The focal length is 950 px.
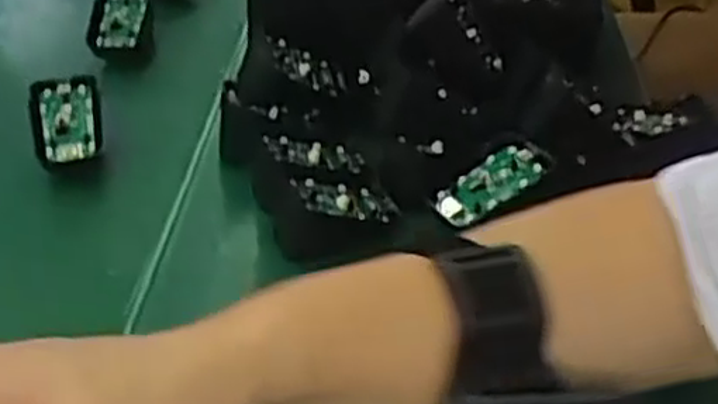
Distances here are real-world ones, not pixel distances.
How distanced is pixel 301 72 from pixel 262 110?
0.033m

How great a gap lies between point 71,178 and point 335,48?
0.179 metres

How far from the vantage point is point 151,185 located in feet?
1.901

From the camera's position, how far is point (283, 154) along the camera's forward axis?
52.6cm

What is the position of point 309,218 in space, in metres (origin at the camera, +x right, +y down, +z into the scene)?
(-0.026, 0.009, 0.483)

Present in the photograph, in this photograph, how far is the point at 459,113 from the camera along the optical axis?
1.844 feet

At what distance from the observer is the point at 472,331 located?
1.067 feet

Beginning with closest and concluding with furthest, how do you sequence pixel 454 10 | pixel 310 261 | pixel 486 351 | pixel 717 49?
pixel 486 351, pixel 310 261, pixel 454 10, pixel 717 49

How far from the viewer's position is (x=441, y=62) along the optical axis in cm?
57.8

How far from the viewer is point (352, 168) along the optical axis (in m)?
0.541

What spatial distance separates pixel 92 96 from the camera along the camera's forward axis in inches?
22.96

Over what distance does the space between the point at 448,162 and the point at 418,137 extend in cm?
2.4

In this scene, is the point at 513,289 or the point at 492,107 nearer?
the point at 513,289

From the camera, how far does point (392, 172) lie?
1.765 feet

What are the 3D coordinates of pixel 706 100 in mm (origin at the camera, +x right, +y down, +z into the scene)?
(364, -107, 999)

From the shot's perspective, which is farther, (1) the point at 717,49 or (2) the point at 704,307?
(1) the point at 717,49

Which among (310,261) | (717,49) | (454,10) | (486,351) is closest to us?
(486,351)

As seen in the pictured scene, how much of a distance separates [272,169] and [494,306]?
0.212m

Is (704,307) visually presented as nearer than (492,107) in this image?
Yes

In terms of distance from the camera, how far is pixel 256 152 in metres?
0.525

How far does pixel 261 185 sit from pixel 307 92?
74 mm

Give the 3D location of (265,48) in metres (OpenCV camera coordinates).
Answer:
(-0.054, -0.089, 0.549)

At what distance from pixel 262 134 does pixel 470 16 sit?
5.71 inches
